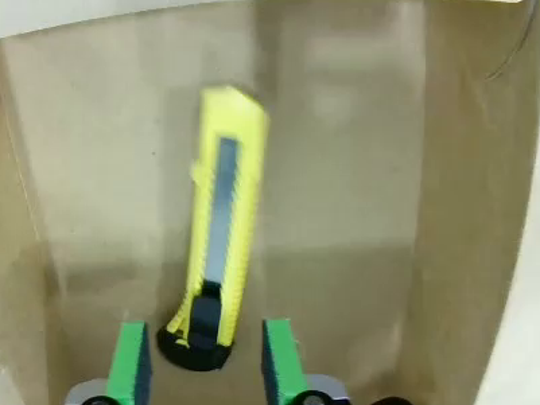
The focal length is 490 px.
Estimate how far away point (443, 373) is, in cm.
18.0
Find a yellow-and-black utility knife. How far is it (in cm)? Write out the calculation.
Location: (222, 232)
Edge pixels: (192, 225), (252, 236)
Apparent size = sqrt((252 - 192)^2 + (236 - 225)^2) = 61 px
Physical size ≈ 2.6 cm
Depth = focal length * physical size / apparent size = 490 * 2.6 / 61 = 20.9 cm
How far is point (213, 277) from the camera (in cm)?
20.9
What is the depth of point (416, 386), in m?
0.215
